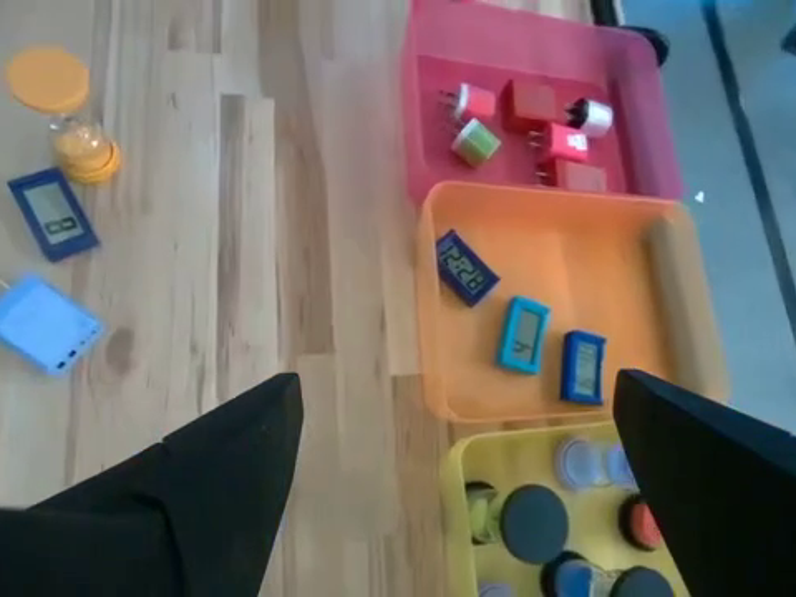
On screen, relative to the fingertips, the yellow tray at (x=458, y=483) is lower.
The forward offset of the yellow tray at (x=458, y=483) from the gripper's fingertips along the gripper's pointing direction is 8 in.
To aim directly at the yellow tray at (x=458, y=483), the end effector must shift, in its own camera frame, down.
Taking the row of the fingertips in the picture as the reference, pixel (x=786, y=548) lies below it.
